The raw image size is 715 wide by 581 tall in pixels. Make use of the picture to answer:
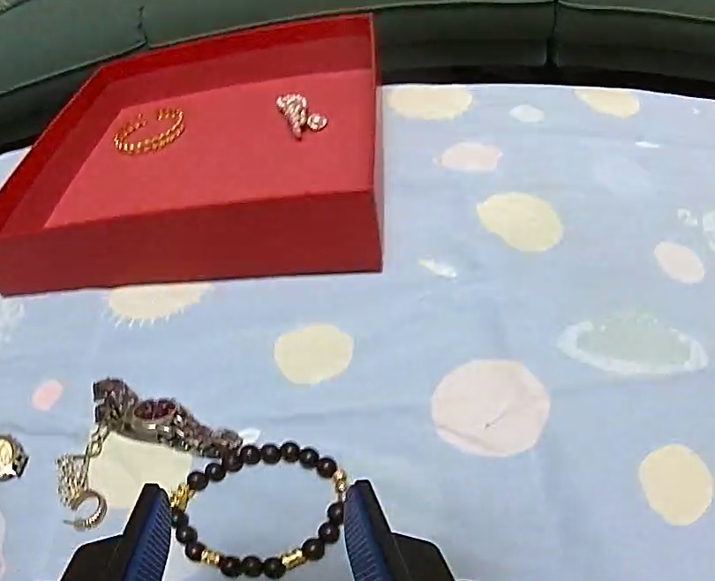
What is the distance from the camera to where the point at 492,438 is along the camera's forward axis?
201mm

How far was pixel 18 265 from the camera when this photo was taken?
0.27m

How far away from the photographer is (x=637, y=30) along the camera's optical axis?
75.7cm

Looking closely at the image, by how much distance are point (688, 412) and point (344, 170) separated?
0.23 meters

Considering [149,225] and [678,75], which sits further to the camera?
[678,75]

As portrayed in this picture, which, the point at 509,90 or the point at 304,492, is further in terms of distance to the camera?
the point at 509,90

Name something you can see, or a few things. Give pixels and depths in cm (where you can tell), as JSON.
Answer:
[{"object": "red-faced silver watch", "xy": [158, 417], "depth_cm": 21.5}, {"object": "red tray", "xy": [165, 261], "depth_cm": 26.5}, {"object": "gold bracelet", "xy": [151, 130]}, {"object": "dark bead bracelet", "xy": [259, 510]}]

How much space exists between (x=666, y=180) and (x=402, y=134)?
0.572ft

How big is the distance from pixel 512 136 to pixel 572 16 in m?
0.63

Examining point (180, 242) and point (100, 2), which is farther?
point (100, 2)

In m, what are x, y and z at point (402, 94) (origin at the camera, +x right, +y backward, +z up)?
(0.037, -0.389, 0.147)

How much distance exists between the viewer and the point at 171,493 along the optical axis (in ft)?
0.64

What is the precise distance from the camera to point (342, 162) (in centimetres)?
33.4

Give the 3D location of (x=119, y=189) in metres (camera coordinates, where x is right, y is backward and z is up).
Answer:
(-0.164, -0.354, 0.075)

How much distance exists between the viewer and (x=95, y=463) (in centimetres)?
20.8

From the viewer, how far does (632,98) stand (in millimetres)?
363

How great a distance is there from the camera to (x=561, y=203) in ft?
0.95

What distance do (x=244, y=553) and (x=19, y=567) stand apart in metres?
0.10
